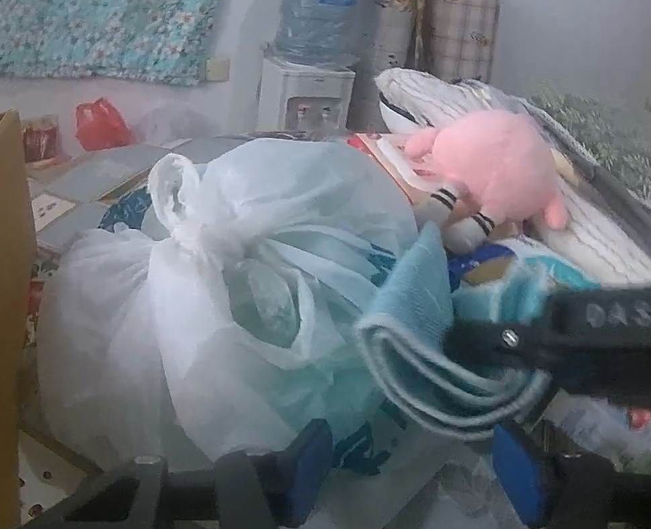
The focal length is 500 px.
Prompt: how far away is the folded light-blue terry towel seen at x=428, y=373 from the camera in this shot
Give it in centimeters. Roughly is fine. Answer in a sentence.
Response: Measured from the camera, the folded light-blue terry towel seen at x=428, y=373 is 16 cm away.

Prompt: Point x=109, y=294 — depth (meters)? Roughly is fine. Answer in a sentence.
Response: The camera is separated from point x=109, y=294 by 0.18 m.

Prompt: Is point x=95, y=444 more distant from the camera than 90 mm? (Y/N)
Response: Y

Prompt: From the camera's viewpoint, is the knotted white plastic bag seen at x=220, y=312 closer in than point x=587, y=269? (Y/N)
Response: Y

